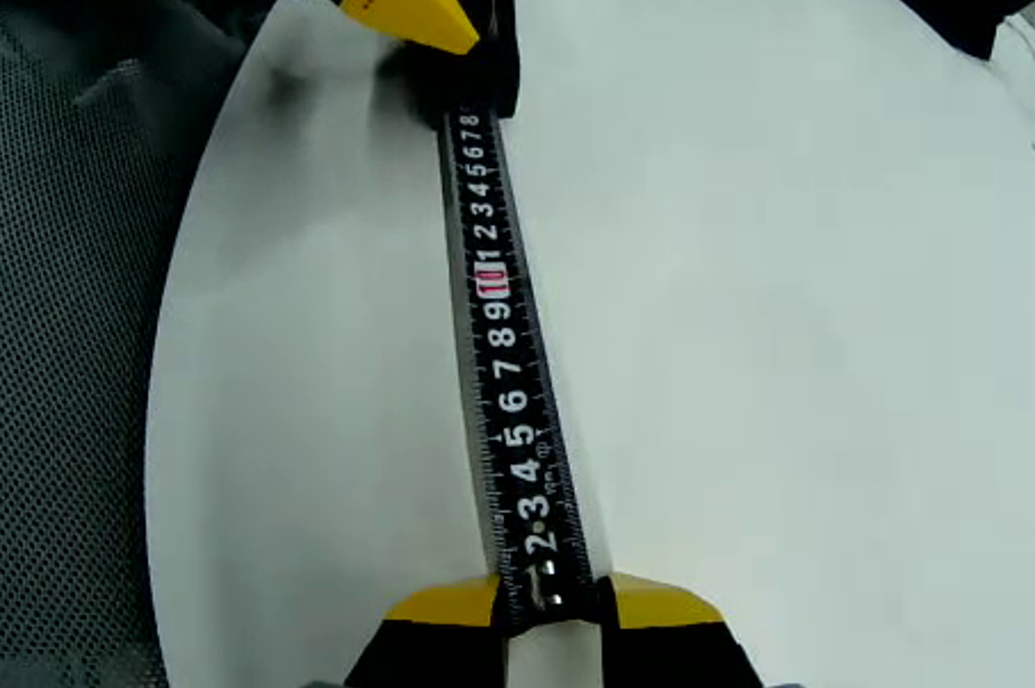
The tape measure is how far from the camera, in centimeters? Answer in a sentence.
The tape measure appears at a camera distance of 13.2 centimetres.
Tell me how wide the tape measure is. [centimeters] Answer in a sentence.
To fit around the tape measure, the fingers should spread 2.6 centimetres.
